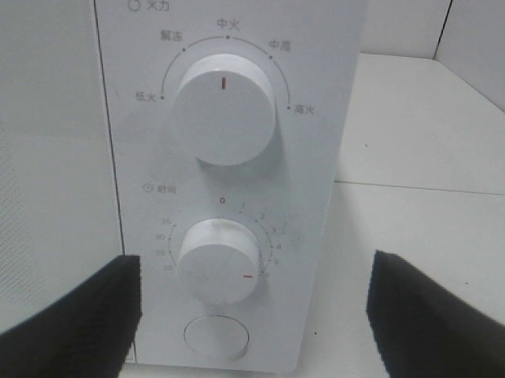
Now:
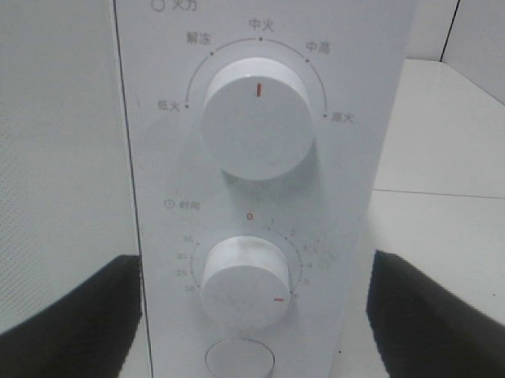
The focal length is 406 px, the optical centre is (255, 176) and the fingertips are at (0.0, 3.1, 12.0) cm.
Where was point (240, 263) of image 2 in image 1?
[212, 242]
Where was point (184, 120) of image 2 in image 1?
[160, 110]
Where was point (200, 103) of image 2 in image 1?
[173, 94]
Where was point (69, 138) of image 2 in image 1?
[56, 128]
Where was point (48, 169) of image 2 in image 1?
[37, 158]
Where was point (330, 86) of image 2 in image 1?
[292, 81]
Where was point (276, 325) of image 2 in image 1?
[247, 301]
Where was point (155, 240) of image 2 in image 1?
[135, 222]
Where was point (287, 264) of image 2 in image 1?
[258, 245]
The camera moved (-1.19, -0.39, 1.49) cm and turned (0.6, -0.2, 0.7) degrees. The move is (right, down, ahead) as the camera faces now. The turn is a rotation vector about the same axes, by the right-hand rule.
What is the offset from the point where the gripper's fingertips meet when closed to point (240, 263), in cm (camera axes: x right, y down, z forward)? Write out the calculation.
Same point in image 1: (212, 242)
Lens distortion: small
With the camera's turn undone = (212, 242) rotated by (-0.6, 0.2, -0.7) degrees = (214, 247)
Disparity in x = 214 - 240 = -26 px
Pixels from centre = 214 - 255 = -41 px
Depth = (focal length * move right - pixels from centre * move ahead) / disparity = (406 * (-1.19) - (-41) * 1.49) / (-26) = (-483.14 - (-61.09)) / (-26) = -422.05 / (-26) = 16.2 cm
Right of the camera = (x - centre x) * depth / focal length = (240 - 255) * 16.2 / 406 = -0.6 cm
Down from the camera = (y - centre y) * depth / focal length = (263 - 176) * 16.2 / 406 = 3.5 cm
Offset = (right, down, depth) - fingertips = (-0.6, 3.5, 16.2) - (0.0, 3.1, 12.0) = (-0.6, 0.4, 4.2) cm
Between the fingers? no
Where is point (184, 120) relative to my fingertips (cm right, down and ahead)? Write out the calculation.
Same point in image 1: (160, 110)
Lens distortion: small
With the camera's turn undone = (160, 110) rotated by (-0.6, 0.2, -0.7) degrees = (161, 116)
Disparity in x = 161 - 184 = -23 px
Pixels from centre = 161 - 255 = -94 px
Depth = (focal length * move right - pixels from centre * move ahead) / disparity = (406 * (-1.19) - (-94) * 1.49) / (-23) = (-483.14 - (-140.06)) / (-23) = -343.08 / (-23) = 14.9 cm
Right of the camera = (x - centre x) * depth / focal length = (184 - 255) * 14.9 / 406 = -2.6 cm
Down from the camera = (y - centre y) * depth / focal length = (120 - 176) * 14.9 / 406 = -2.1 cm
Offset = (right, down, depth) - fingertips = (-2.6, -2.1, 14.9) - (0.0, 3.1, 12.0) = (-2.6, -5.2, 2.9) cm
Between the fingers? no
